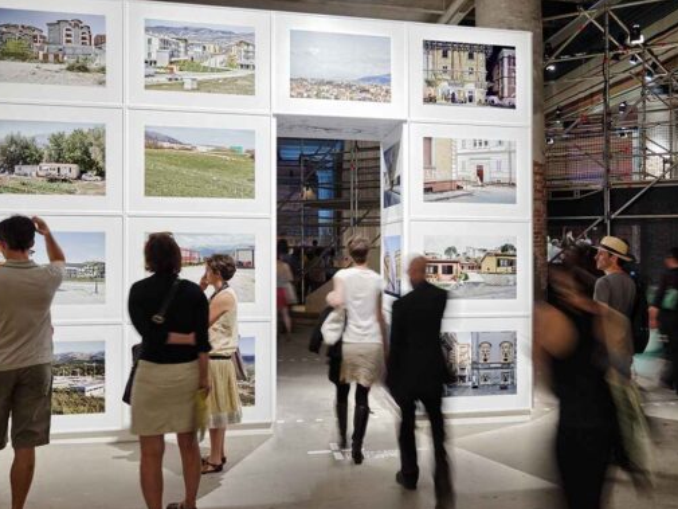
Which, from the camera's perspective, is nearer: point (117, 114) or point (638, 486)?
point (638, 486)

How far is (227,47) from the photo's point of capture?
18.6 ft

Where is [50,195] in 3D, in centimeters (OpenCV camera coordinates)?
(-221, -45, 544)

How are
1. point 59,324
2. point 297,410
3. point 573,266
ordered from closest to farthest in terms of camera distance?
point 573,266
point 59,324
point 297,410

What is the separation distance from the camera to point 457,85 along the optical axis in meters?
6.04

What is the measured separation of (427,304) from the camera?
3.97 m

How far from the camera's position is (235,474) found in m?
4.69

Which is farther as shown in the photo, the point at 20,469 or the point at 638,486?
the point at 20,469

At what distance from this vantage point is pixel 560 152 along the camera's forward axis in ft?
64.0

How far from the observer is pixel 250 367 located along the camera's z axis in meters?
5.68

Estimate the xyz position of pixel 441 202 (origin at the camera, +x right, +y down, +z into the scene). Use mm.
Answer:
(907, -463, 5983)

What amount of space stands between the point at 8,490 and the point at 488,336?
3.83 meters

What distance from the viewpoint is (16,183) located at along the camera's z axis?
5.40 metres

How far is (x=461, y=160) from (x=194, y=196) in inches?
91.5

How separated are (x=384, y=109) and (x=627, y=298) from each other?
2574 mm

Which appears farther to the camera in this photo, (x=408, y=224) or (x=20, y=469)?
(x=408, y=224)

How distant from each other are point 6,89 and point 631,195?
808 centimetres

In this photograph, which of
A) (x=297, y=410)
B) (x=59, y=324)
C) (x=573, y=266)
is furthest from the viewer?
(x=297, y=410)

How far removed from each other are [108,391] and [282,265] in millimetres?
3869

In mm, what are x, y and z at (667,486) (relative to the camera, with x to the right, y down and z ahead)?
(2121, 1500, 4241)

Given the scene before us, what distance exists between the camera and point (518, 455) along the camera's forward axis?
16.2ft

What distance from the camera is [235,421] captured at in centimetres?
472

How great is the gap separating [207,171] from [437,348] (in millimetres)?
2660
